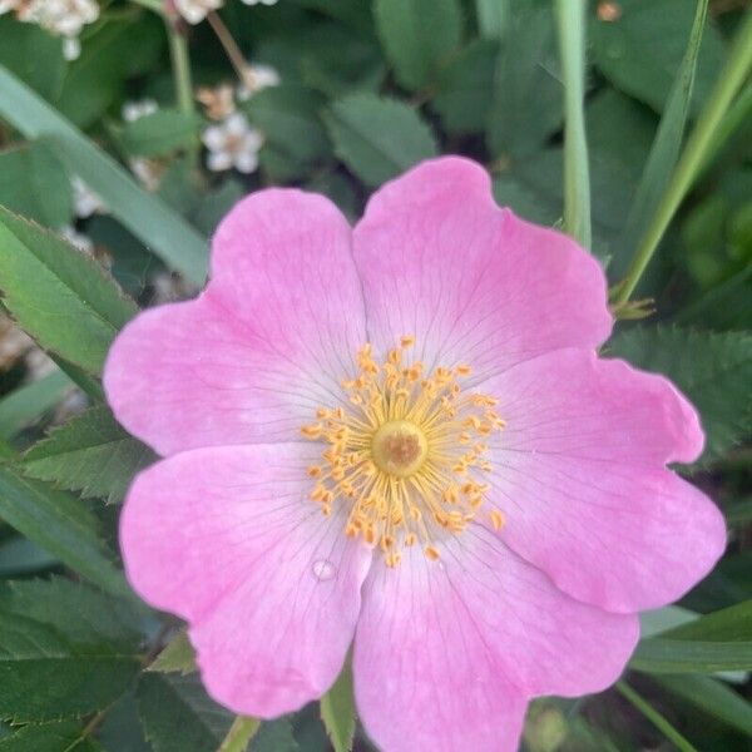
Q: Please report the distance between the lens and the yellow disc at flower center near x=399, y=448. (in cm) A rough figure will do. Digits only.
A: 13
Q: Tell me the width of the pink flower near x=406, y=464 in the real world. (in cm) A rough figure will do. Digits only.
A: 5
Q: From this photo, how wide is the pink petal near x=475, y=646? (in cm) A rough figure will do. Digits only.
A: 2
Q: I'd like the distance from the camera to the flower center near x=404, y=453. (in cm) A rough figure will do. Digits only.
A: 13
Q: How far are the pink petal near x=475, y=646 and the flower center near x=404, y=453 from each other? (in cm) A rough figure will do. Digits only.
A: 2
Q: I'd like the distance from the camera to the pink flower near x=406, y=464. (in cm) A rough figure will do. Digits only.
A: 13
